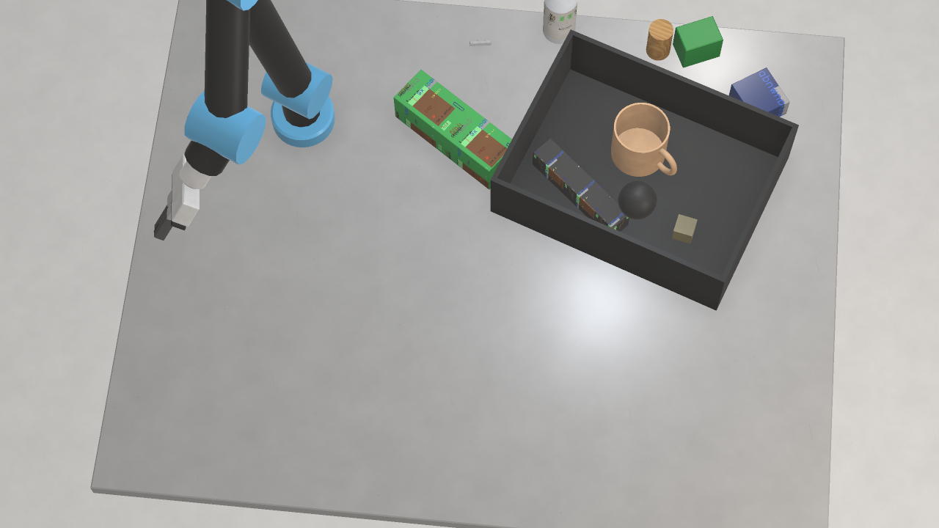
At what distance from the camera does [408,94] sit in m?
3.256

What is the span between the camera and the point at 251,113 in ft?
9.180

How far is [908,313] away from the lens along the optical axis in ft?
12.722

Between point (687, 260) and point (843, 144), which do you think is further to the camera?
point (843, 144)

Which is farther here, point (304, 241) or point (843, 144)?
point (843, 144)

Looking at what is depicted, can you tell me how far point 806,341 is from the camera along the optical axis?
3160mm

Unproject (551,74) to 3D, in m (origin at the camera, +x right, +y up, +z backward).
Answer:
(0.132, 0.305, -3.213)

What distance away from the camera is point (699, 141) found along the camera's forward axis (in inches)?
129.66

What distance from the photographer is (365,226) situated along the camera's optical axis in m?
3.244

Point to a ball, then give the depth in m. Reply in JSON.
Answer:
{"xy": [637, 199], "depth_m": 3.143}

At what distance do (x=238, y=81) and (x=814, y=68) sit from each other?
1.072m

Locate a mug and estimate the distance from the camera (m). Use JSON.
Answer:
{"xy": [641, 141], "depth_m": 3.291}

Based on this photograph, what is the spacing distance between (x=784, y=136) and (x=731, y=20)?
3.184ft

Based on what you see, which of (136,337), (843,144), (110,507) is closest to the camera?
(136,337)

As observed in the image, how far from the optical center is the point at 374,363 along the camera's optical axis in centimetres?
315.3

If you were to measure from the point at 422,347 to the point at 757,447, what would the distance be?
54.8cm

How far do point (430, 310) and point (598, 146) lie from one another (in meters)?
0.398

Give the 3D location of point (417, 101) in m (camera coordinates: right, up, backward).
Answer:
(-0.084, 0.265, -3.251)

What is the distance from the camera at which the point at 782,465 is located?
308.2cm
